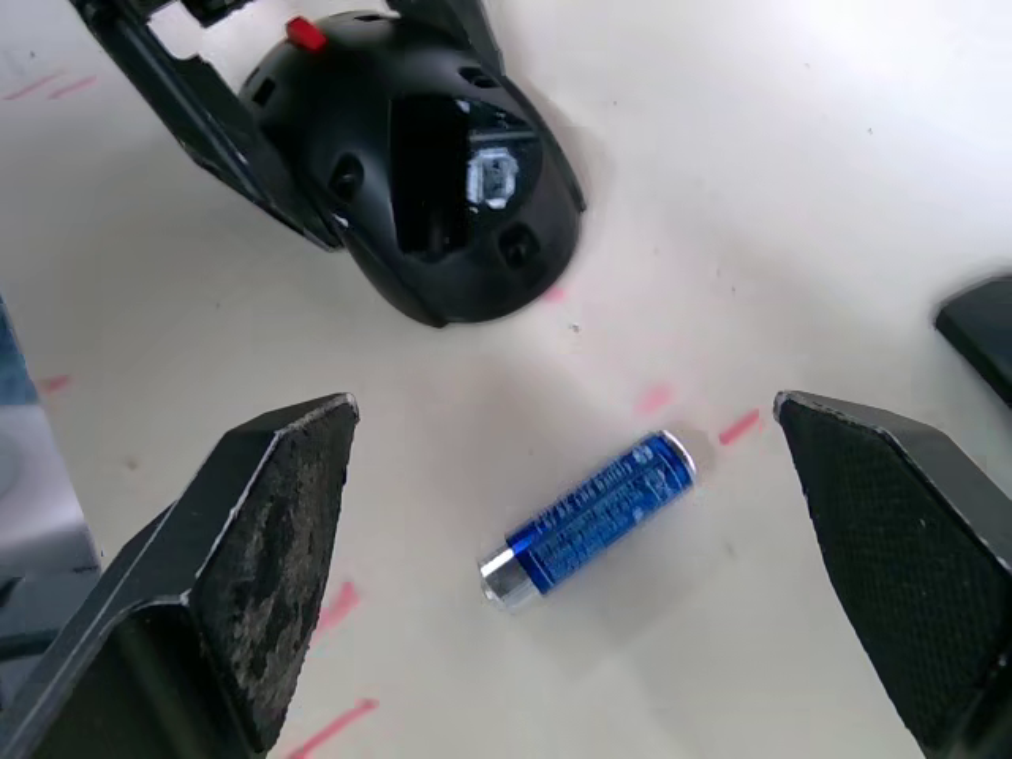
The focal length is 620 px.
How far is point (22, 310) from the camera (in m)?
0.170
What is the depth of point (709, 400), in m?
0.146
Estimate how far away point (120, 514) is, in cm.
14.4
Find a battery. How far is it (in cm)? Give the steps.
Location: (546, 549)
Endpoints: (486, 595), (684, 448)
Size in the image = √((684 - 486)² + (595 - 448)²) = 247 px
True size ≈ 5.2 cm
Depth = focal length · true size / size in the image = 620 · 5.2 / 247 = 13.1 cm
